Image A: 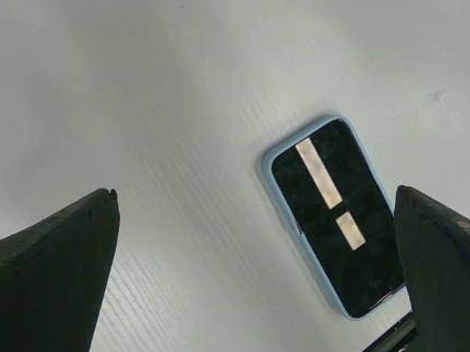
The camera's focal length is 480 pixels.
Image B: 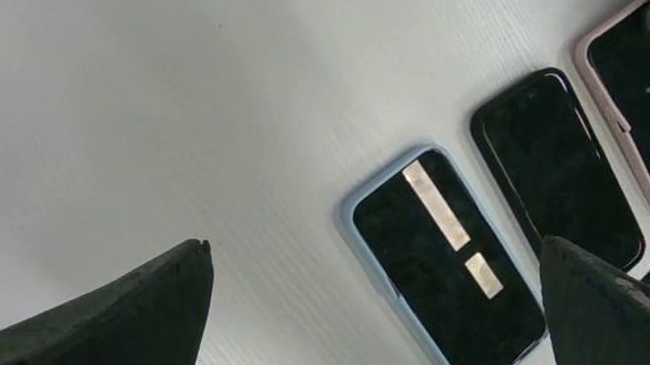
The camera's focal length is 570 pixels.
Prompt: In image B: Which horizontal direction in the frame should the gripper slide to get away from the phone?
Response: left

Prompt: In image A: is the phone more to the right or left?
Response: right

